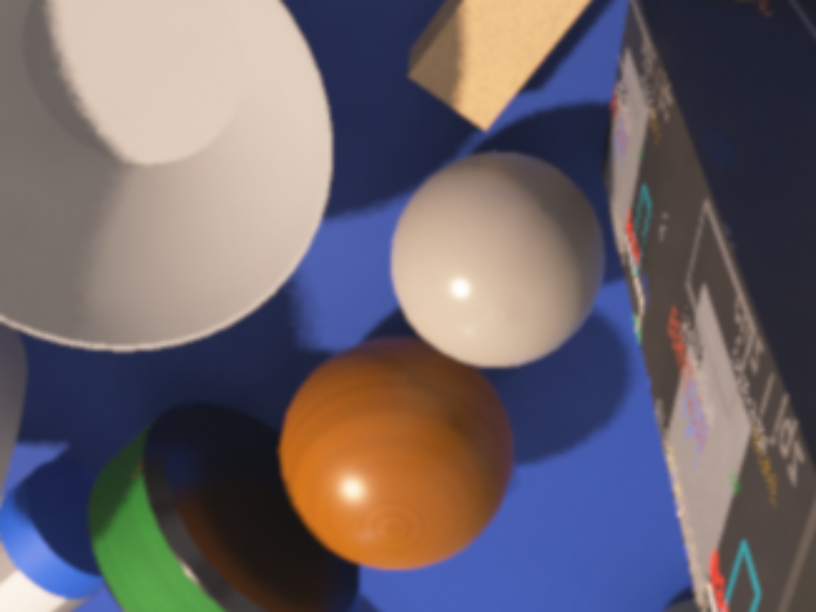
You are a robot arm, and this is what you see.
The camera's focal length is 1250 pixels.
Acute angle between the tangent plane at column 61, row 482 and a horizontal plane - 90 degrees
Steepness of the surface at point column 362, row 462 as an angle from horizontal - 36 degrees
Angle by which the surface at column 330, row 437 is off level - 53 degrees
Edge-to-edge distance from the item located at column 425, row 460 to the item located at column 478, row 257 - 0.005 m
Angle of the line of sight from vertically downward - 31 degrees
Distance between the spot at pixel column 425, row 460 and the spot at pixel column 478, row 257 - 0.059 m
